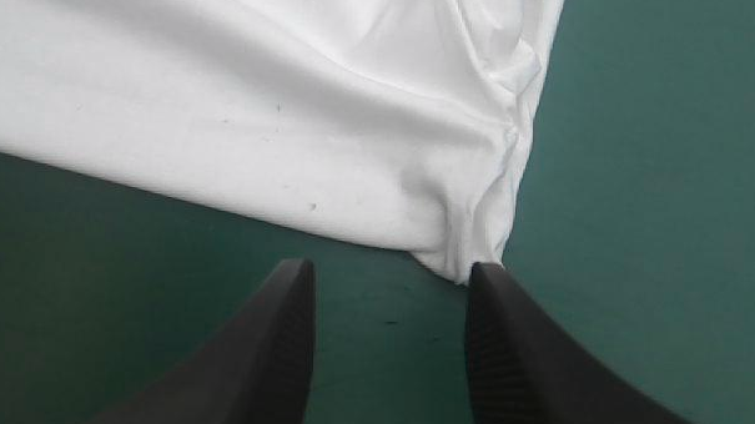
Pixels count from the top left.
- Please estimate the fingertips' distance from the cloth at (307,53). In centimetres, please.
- 18.6 cm
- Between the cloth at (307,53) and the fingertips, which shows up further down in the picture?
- the fingertips
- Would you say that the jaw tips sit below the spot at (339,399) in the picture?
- no
